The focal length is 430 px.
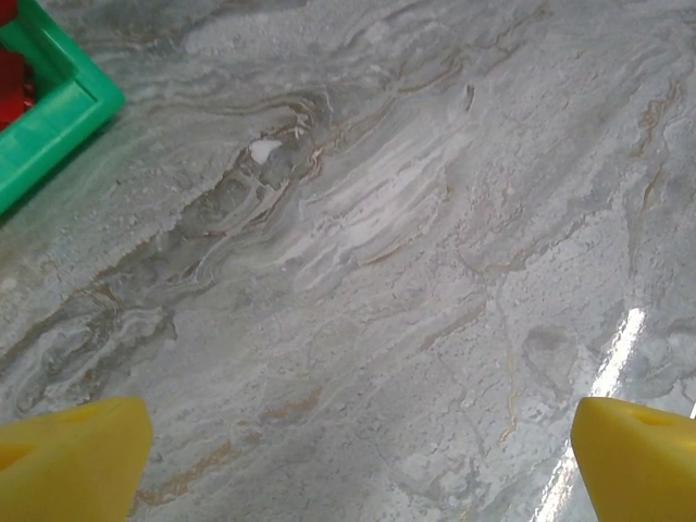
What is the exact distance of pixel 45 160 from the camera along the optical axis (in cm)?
25.8

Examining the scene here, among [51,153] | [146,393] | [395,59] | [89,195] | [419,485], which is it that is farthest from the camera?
[395,59]

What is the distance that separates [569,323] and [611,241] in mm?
60

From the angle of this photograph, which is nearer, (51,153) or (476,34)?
(51,153)

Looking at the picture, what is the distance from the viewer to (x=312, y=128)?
295 mm

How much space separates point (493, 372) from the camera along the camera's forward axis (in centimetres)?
23.0

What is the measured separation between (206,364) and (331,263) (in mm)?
91

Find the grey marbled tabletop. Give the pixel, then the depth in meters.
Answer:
[382,272], 0.254 meters

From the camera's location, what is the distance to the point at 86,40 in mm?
338

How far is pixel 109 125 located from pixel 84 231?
0.276ft

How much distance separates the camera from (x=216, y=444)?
0.729 feet

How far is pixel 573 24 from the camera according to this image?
32.1 centimetres

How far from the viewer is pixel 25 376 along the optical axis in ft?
0.79

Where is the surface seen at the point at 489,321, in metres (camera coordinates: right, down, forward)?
(0.077, 0.034, 0.240)

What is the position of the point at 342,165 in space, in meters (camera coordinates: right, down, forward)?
(-0.007, -0.063, 0.283)

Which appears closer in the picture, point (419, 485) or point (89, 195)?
point (419, 485)

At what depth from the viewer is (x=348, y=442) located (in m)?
0.22
